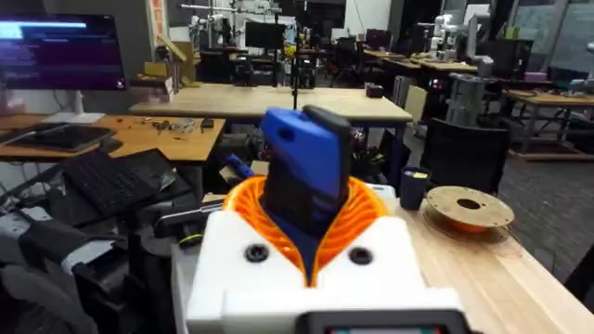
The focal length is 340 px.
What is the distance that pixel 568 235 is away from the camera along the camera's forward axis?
221.0cm

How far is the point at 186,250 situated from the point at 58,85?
1.99 m

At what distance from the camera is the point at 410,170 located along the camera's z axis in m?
0.90

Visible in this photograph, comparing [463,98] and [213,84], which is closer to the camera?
[213,84]

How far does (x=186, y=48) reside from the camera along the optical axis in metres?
2.99

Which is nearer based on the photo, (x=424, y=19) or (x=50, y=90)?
(x=50, y=90)

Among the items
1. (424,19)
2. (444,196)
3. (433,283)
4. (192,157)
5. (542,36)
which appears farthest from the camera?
(424,19)

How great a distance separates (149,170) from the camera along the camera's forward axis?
1027 mm

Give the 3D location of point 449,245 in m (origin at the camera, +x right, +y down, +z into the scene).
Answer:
(0.338, 0.190, 0.771)

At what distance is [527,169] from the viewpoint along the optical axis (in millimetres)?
3195

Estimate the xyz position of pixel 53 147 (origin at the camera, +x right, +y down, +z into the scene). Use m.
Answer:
(-1.071, -0.064, 1.466)

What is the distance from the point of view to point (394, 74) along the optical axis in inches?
218.89

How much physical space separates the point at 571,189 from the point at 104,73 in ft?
11.60

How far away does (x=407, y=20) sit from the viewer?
5828 millimetres

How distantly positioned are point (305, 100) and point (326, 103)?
15.8 cm

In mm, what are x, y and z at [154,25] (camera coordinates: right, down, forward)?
(-1271, -1185, 2942)

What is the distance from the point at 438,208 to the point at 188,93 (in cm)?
227.1

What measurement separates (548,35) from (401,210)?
4868 millimetres

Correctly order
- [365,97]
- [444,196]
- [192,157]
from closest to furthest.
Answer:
[444,196]
[192,157]
[365,97]

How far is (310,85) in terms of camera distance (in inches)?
121.61

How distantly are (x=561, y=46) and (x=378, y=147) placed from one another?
330.2 cm

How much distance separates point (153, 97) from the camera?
232.9 cm

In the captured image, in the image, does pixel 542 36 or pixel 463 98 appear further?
pixel 542 36
